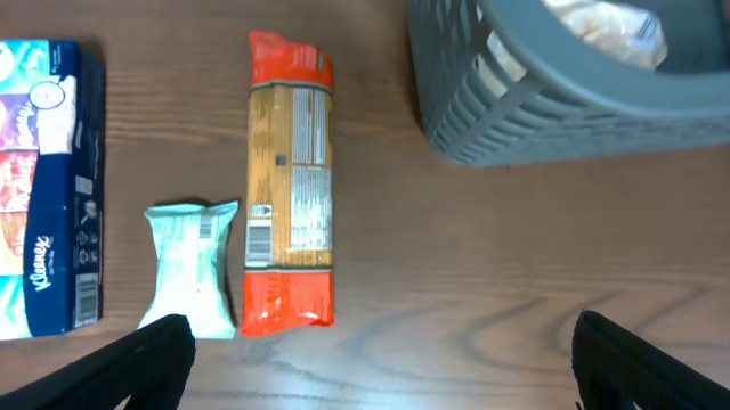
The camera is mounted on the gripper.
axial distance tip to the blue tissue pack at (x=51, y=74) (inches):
11
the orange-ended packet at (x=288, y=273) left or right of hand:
left
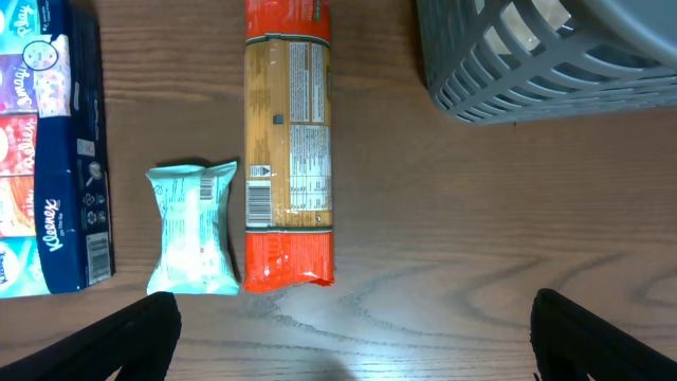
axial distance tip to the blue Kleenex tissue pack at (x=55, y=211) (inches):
7
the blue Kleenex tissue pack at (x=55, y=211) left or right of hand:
left
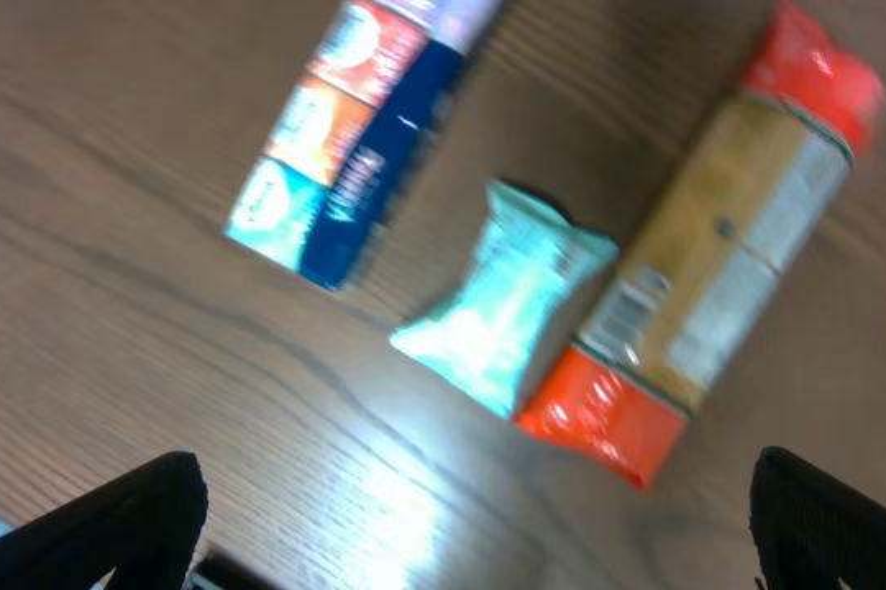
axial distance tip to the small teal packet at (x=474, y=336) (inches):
8
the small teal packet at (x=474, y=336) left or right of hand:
right
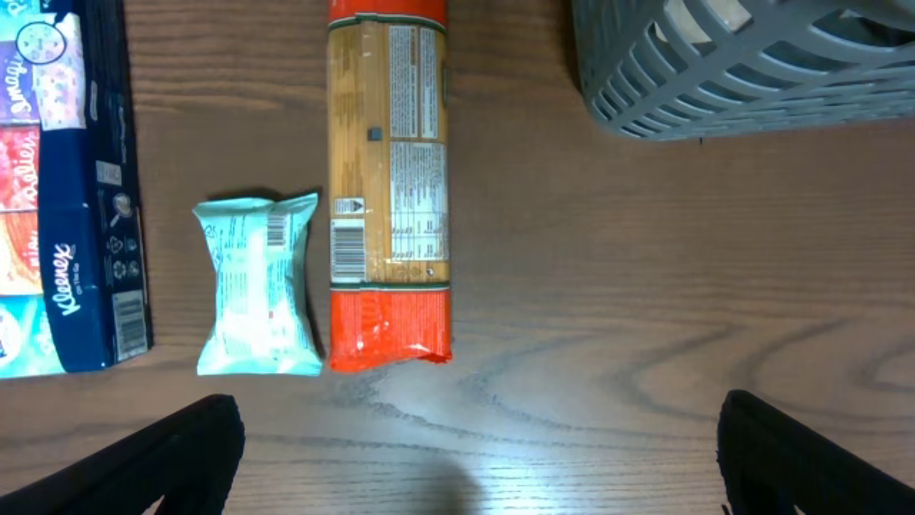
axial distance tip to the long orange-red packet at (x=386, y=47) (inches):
10
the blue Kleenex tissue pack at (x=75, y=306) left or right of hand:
left
